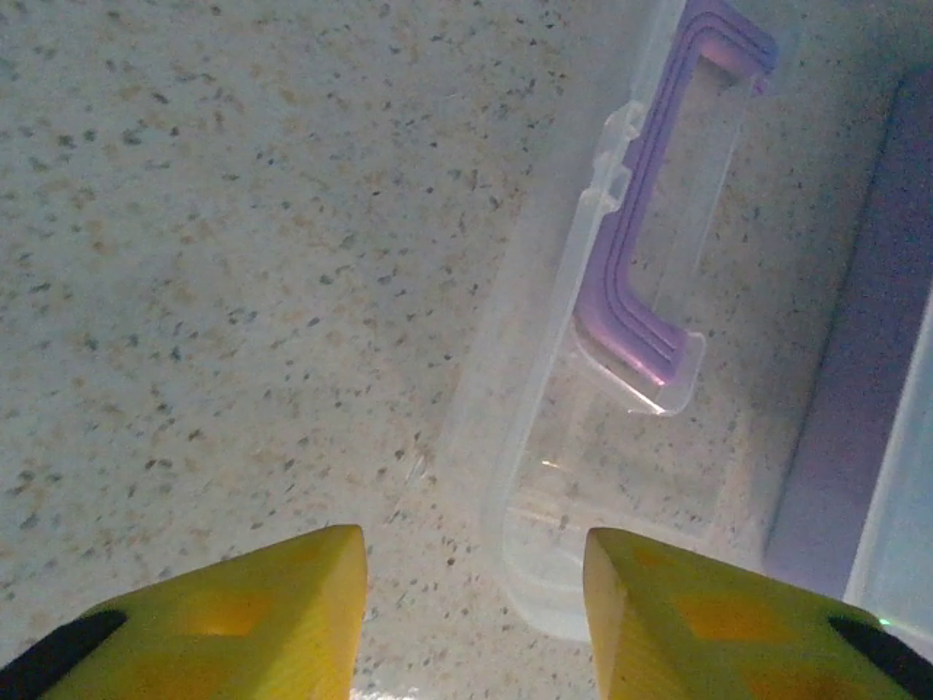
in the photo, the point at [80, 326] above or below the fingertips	Above.
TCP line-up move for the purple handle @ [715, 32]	Right 8.3 cm, then up 8.2 cm.
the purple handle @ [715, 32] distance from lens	19.7 cm.
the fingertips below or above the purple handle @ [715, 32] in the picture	Below.
